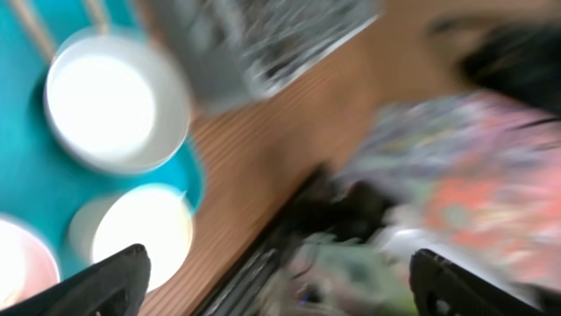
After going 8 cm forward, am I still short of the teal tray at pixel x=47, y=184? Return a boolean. true
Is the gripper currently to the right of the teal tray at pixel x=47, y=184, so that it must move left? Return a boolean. true
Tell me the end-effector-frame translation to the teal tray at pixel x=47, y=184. left: 19.5 cm; down: 5.1 cm; forward: 13.1 cm
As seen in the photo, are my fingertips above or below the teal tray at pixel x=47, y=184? below
